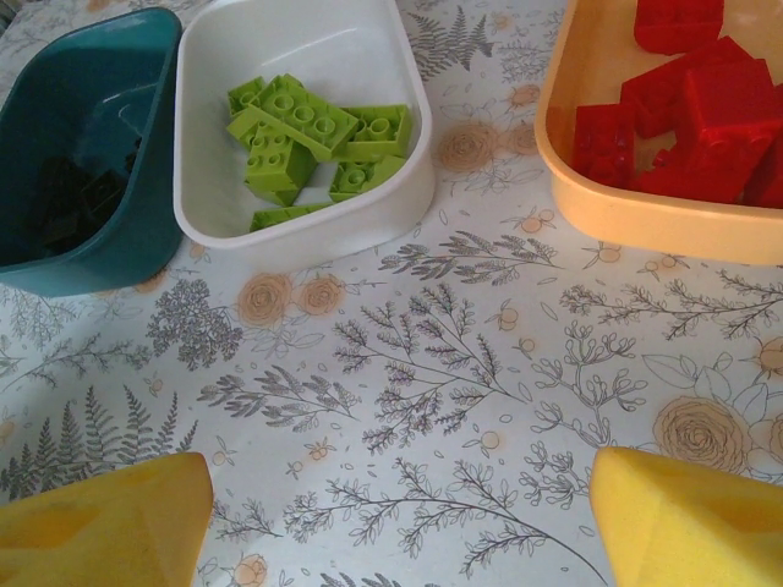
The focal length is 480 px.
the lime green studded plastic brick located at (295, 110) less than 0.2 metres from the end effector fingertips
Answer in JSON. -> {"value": false}
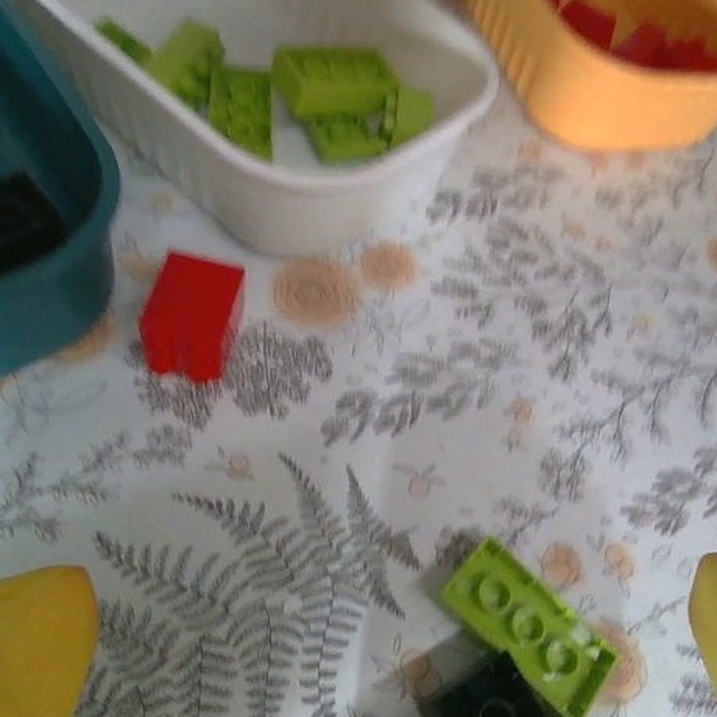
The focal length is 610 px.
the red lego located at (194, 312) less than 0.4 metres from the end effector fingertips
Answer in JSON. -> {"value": true}
